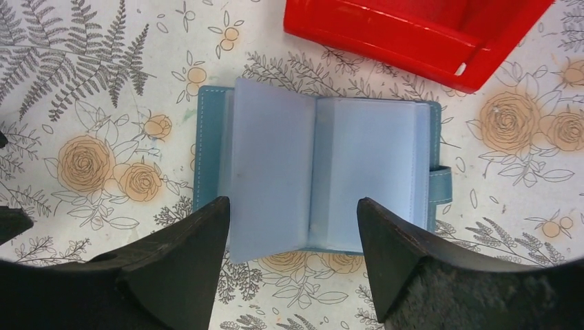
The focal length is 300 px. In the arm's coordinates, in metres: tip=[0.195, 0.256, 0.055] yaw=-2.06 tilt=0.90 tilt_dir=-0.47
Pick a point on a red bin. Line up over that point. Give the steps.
Red bin: at (447, 39)
Spot straight below the gripper: (294, 202)
Gap right in the image ≈ 0.082 m
Gap up in the image ≈ 0.087 m
Image right, in the arm's axes = (cos(yaw), sin(yaw)) = (cos(-2.06), sin(-2.06)) = (-0.470, -0.883)
Image up, in the arm's axes = (-sin(yaw), cos(yaw)) = (0.883, -0.470)
Move = gap right × image right + gap up × image up = 0.082 × (-0.470, -0.883) + 0.087 × (0.883, -0.470) = (0.038, -0.113) m
Target = tip + move = (0.195, 0.256) + (0.038, -0.113) = (0.233, 0.143) m
Length of the move = √(0.038² + (-0.113)²) = 0.119 m
Lined up before the move (within 0.02 m)? 0.119 ≥ 0.02, so no
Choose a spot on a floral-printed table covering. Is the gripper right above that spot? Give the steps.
Floral-printed table covering: at (108, 63)
Spot straight below the gripper: (294, 202)
Gap right in the image ≈ -0.129 m
Gap up in the image ≈ 0.093 m
Image right, in the arm's axes = (cos(yaw), sin(yaw)) = (cos(-2.06), sin(-2.06)) = (-0.470, -0.883)
Image up, in the arm's axes = (-sin(yaw), cos(yaw)) = (0.883, -0.470)
Move = gap right × image right + gap up × image up = -0.129 × (-0.470, -0.883) + 0.093 × (0.883, -0.470) = (0.143, 0.070) m
Target = tip + move = (0.195, 0.256) + (0.143, 0.070) = (0.338, 0.326) m
Length of the move = √(0.143² + 0.070²) = 0.159 m
Lined up (within 0.02 m)? 0.159 ≥ 0.02, so no
